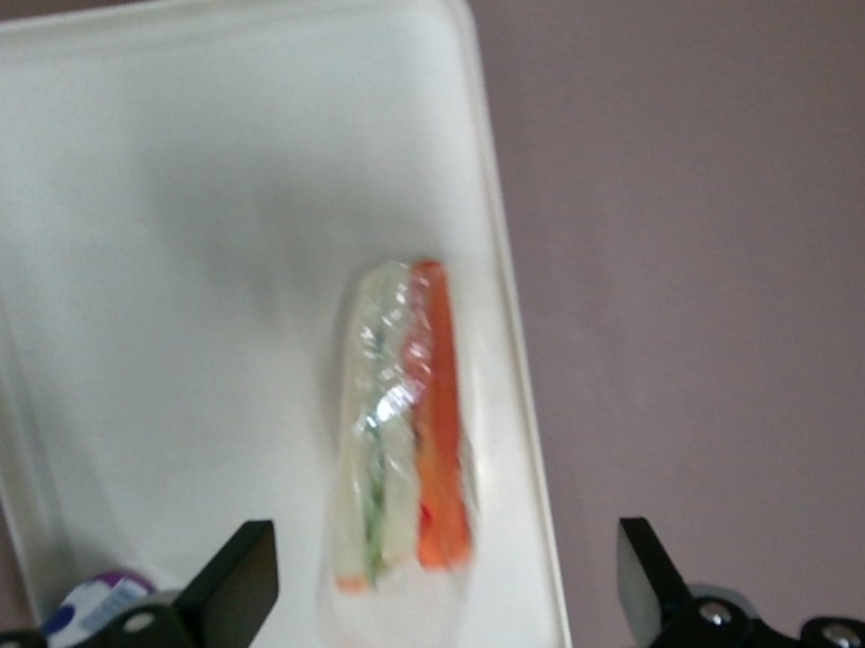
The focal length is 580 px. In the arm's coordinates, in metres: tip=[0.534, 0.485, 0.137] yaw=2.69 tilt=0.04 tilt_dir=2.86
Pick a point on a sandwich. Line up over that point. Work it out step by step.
Sandwich: at (400, 431)
Spot straight below the gripper: (461, 401)
Offset right in the picture ≈ -0.030 m
Offset up in the picture ≈ -0.014 m
Picture right, in the arm's axes = (cos(yaw), sin(yaw)) = (cos(2.69), sin(2.69)) = (-0.900, 0.436)
Picture up, in the arm's axes = (-sin(yaw), cos(yaw)) = (-0.436, -0.900)
Move = offset right * picture right + offset up * picture up = -0.030 * (-0.900, 0.436) + (-0.014) * (-0.436, -0.900) = (0.033, 0.000) m
New position = tip + move = (0.534, 0.485) + (0.033, 0.000) = (0.567, 0.485) m
Length of the move = sqrt(0.033^2 + 0.000^2) = 0.033 m
Lined up before the move (within 0.02 m)? 0.033 >= 0.02, so no
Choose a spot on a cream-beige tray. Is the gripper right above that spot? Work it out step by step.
Cream-beige tray: at (181, 234)
Spot straight below the gripper: (461, 401)
Offset right in the picture ≈ -0.133 m
Offset up in the picture ≈ 0.084 m
Picture right, in the arm's axes = (cos(yaw), sin(yaw)) = (cos(2.69), sin(2.69)) = (-0.900, 0.436)
Picture up, in the arm's axes = (-sin(yaw), cos(yaw)) = (-0.436, -0.900)
Move = offset right * picture right + offset up * picture up = -0.133 * (-0.900, 0.436) + 0.084 * (-0.436, -0.900) = (0.083, -0.134) m
New position = tip + move = (0.534, 0.485) + (0.083, -0.134) = (0.617, 0.351) m
Length of the move = sqrt(0.083^2 + (-0.134)^2) = 0.158 m
Lined up (within 0.02 m)? 0.158 >= 0.02, so no
